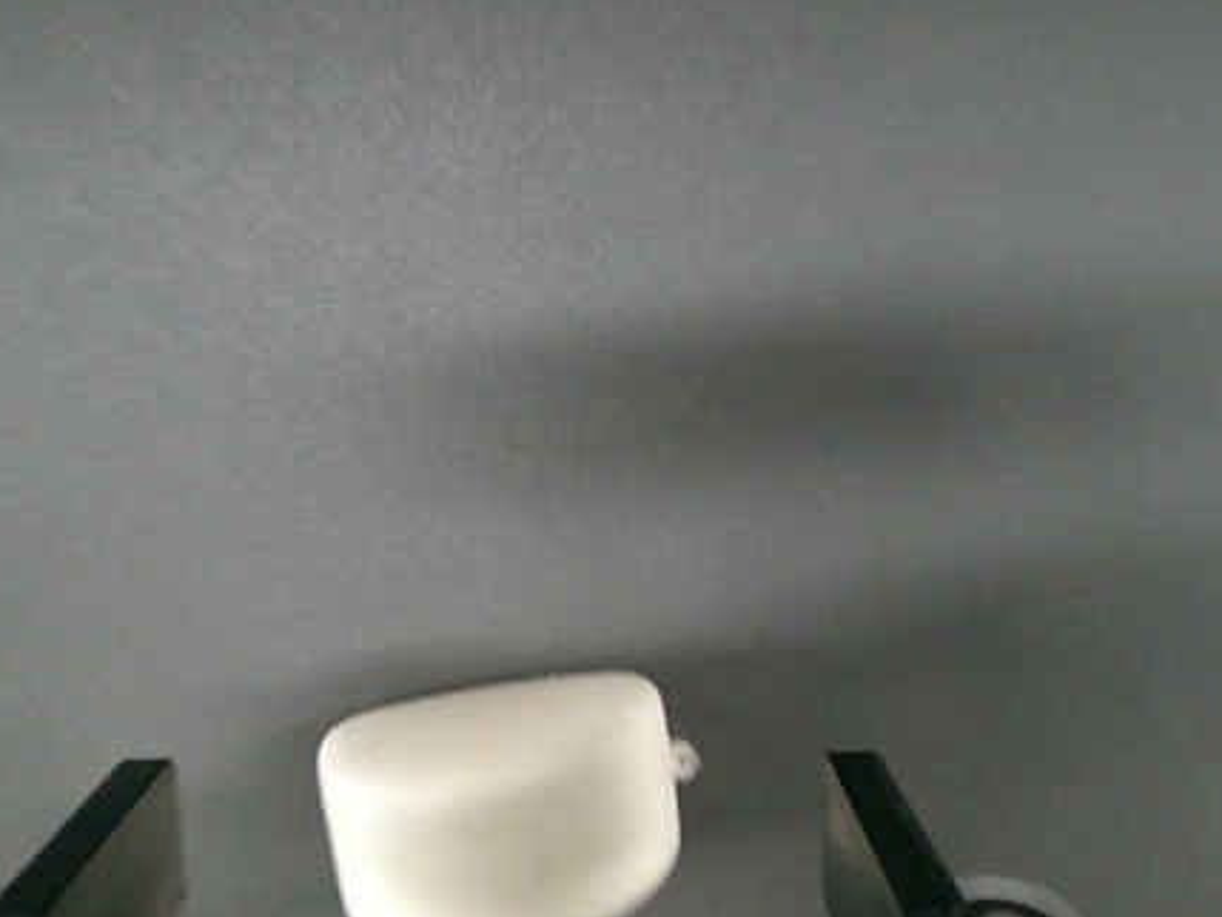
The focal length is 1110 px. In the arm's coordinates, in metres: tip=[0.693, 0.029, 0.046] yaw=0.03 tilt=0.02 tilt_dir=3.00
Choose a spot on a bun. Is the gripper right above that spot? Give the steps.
Bun: at (499, 818)
Where the gripper would land: (516, 774)
Offset right in the image: about -0.002 m
Offset up in the image: about -0.006 m
Image right, in the arm's axes = (cos(yaw), sin(yaw)) = (cos(0.03), sin(0.03)) = (1.000, 0.030)
Image up, in the arm's axes = (-sin(yaw), cos(yaw)) = (-0.030, 1.000)
Move = offset right * image right + offset up * image up = -0.002 * (1.000, 0.030) + (-0.006) * (-0.030, 1.000) = (-0.002, -0.006) m
Target = tip + move = (0.693, 0.029) + (-0.002, -0.006) = (0.691, 0.023) m
Length of the move = sqrt((-0.002)^2 + (-0.006)^2) = 0.006 m
Lined up (within 0.02 m)? 0.006 < 0.02, so yes
